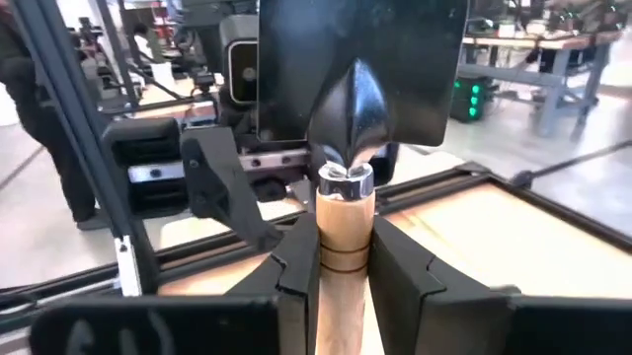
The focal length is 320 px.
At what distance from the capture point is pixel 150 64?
2.281 meters

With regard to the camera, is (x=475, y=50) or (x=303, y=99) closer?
(x=303, y=99)

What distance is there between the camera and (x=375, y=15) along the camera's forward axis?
0.077 metres

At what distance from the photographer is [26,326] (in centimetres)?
47.5

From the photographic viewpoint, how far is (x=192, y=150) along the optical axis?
0.580 ft

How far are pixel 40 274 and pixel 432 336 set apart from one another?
2348 millimetres

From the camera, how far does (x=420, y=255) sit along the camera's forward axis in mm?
76

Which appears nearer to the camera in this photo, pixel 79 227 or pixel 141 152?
pixel 141 152

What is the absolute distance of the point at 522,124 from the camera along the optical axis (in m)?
3.275

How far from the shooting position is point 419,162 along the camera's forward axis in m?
0.823

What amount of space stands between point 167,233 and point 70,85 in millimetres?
346

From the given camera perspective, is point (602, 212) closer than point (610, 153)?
Yes

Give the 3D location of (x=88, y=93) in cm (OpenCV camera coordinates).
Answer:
(-28.7, -10.4, 40.3)

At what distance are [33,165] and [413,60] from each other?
4248 mm

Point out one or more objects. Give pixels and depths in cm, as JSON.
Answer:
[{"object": "trowel", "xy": [347, 198], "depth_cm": 8.7}]

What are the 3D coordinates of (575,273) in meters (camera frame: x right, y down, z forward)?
(0.390, 0.147, 0.475)

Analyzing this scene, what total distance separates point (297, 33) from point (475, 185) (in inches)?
28.98

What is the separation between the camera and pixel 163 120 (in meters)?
0.183
